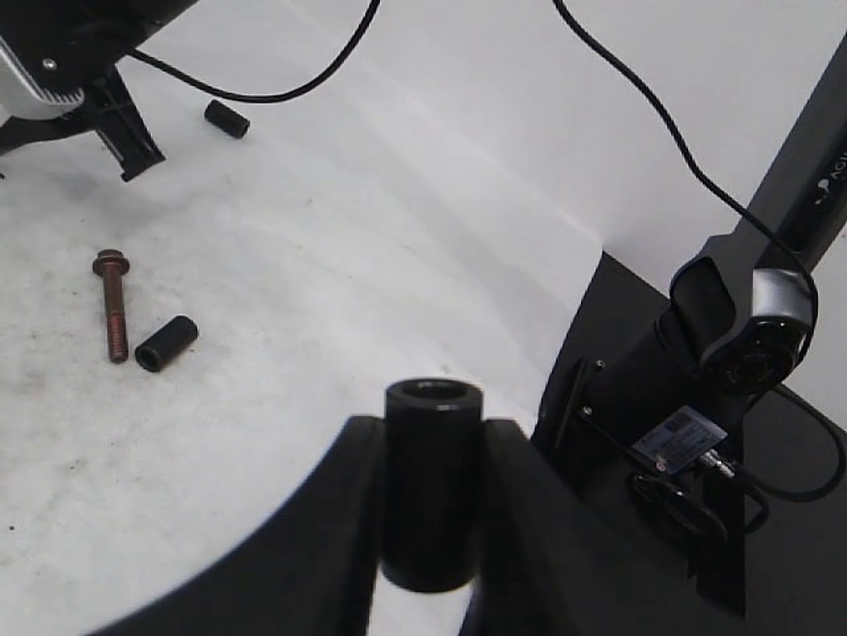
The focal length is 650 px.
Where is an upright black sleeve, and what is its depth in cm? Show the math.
Position in the image: (430, 484)
Endpoints: (431, 593), (435, 378)
Size in pixels = √((435 − 431)² + (593 − 378)²) = 215 px
Real size ≈ 3.5 cm
Distance from the camera = focal length × real size / size in pixels = 650 × 3.5 / 215 = 10.6 cm
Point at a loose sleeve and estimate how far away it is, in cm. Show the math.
Position in the image: (166, 342)
Endpoints: (141, 365), (193, 323)
Size in pixels = √((193 − 141)² + (365 − 323)²) = 67 px
Real size ≈ 3.6 cm
Distance from the camera = focal length × real size / size in pixels = 650 × 3.6 / 67 = 34.9 cm
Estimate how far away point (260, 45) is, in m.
0.698
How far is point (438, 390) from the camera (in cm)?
11.7
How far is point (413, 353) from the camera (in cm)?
47.6
